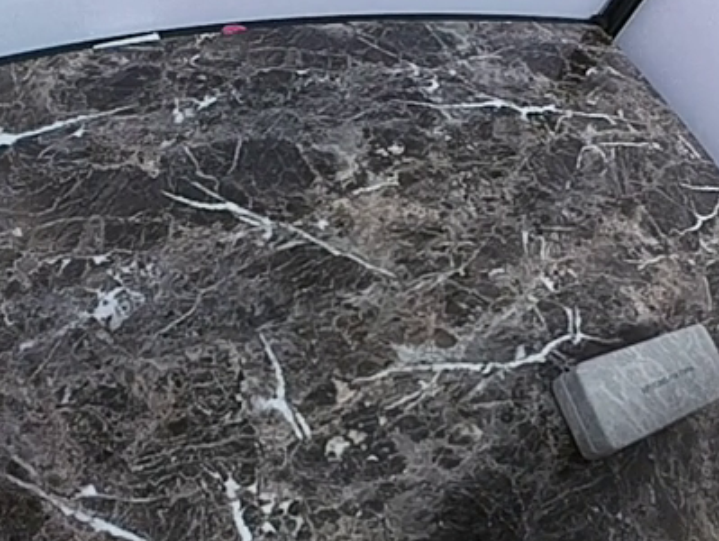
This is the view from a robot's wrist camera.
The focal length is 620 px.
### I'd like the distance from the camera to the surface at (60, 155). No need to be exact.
40 cm

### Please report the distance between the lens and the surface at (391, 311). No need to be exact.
41 cm

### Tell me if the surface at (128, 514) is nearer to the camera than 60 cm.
yes

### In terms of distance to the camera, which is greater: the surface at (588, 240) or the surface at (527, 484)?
the surface at (588, 240)

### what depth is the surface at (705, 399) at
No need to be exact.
41 cm

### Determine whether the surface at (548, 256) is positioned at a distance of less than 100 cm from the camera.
yes

